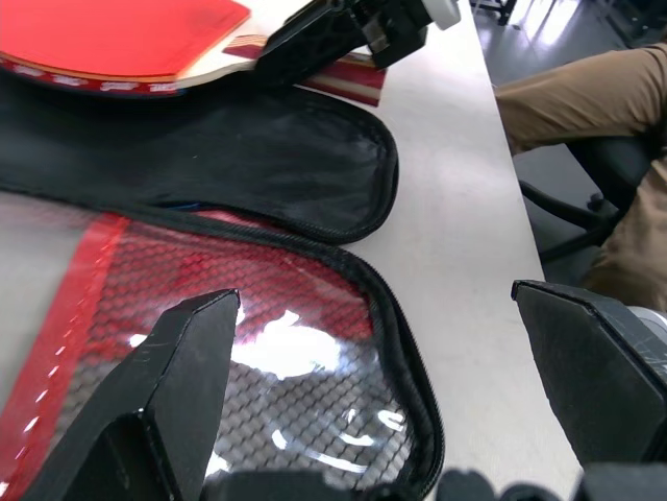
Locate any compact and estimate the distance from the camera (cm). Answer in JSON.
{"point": null, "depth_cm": null}
Pick the nearer of the point at column 417, row 328 and the case at pixel column 313, row 179. Answer in JSON.
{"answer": "point at column 417, row 328"}
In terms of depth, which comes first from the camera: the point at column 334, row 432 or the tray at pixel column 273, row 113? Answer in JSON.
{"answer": null}
How far would I have to move to get from the point at column 262, row 293 to the point at column 121, row 278 in a straight line? (Unit: cm) Answer in JSON.
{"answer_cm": 5.5}
How far is the point at column 199, row 142 from where the picture was taken? (Unit: cm) Answer in JSON.
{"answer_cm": 20.9}
